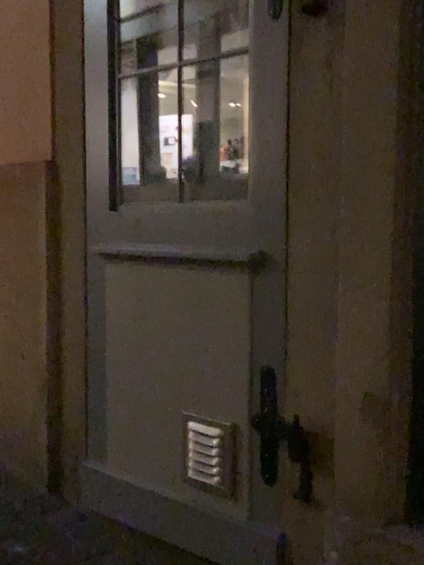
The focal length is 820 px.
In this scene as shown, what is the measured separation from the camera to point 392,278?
1.69 meters

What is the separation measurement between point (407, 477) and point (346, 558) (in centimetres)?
23

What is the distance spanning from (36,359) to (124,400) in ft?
1.63

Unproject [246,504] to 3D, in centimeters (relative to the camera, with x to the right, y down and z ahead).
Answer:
(9, 57, 208)

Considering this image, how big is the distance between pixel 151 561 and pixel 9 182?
1389mm

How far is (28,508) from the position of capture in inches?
103

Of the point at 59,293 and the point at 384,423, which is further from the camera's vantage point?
the point at 59,293

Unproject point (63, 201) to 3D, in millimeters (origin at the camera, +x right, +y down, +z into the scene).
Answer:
(-479, -261, 2675)

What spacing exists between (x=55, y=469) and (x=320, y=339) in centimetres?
125

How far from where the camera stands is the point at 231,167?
217cm

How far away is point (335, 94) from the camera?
180cm

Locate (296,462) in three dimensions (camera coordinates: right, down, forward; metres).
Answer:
(0.20, 0.43, 1.96)

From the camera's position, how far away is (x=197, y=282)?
2.18 m

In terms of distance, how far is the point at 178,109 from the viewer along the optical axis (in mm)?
2301

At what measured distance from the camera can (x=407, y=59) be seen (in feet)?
5.39

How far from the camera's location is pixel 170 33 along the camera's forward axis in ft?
7.68

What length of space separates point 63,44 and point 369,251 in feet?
4.60

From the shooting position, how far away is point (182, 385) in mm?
2247

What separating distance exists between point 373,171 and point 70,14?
1.33 m
